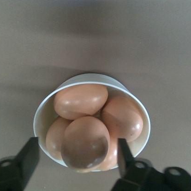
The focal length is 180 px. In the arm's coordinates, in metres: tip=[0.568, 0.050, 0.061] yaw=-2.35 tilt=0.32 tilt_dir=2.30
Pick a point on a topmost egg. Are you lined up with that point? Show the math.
Topmost egg: at (85, 147)
Going straight down, the gripper lands at: (79, 146)
Error right in the picture ~ 0.006 m
Error up in the picture ~ 0.009 m
Picture right, in the arm's axes = (cos(yaw), sin(yaw)) = (cos(-2.35), sin(-2.35)) = (-0.703, -0.711)
Picture up, in the arm's axes = (-sin(yaw), cos(yaw)) = (0.711, -0.703)
Move = error right * picture right + error up * picture up = 0.006 * (-0.703, -0.711) + 0.009 * (0.711, -0.703) = (0.002, -0.011) m
Target = tip + move = (0.568, 0.050) + (0.002, -0.011) = (0.570, 0.039) m
Distance to move = sqrt(0.002**2 + (-0.011)**2) = 0.011 m
Lined up (within 0.02 m)? 0.011 < 0.02, so yes
